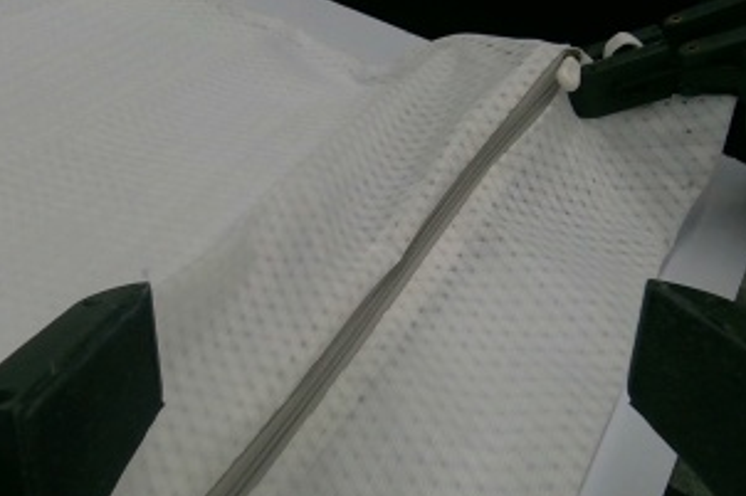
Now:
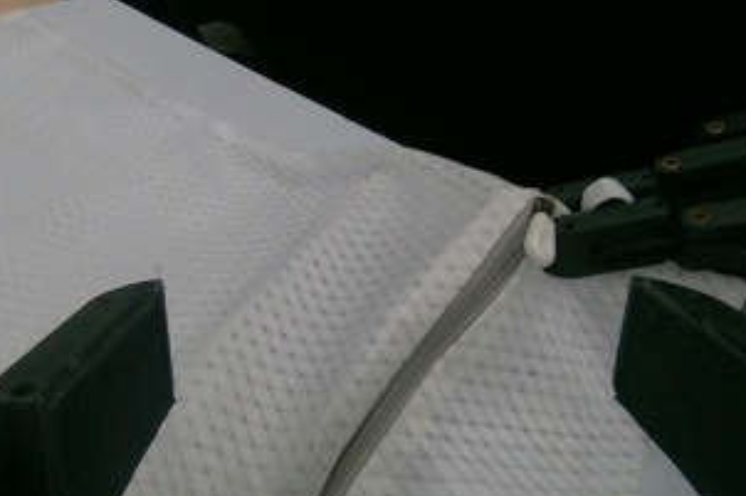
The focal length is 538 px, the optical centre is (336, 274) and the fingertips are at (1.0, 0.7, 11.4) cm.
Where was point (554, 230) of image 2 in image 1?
[580, 69]
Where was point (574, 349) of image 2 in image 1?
[600, 175]
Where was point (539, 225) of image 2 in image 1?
[568, 62]
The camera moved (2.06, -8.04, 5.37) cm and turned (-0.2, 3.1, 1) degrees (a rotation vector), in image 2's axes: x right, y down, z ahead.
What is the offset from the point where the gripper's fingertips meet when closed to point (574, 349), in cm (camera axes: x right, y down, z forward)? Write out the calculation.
Same point in image 1: (600, 175)
Lens distortion: small
With the camera's turn undone = (600, 175) rotated by (0.2, -3.1, -1) degrees = (563, 171)
Shift in y = 171 - 349 = -178 px
Pixels from centre = 171 - 274 = -103 px
Depth = (focal length * move down - pixels from centre * move ahead) / shift = (538 * (-8.04) - (-103) * 5.37) / (-178) = (-4325.52 - (-553.11)) / (-178) = -3772.41 / (-178) = 21.2 cm
Right of the camera = (x - centre x) * depth / focal length = (574 - 336) * 21.2 / 538 = 9.4 cm
Down from the camera = (y - centre y) * depth / focal length = (349 - 274) * 21.2 / 538 = 3.0 cm
From the fingertips = (right, down, depth) - fingertips = (9.4, 3.0, 21.2) - (1.0, 0.7, 11.4) = (8.4, 2.3, 9.8) cm
If I closed now, would that point be between the fingertips? no
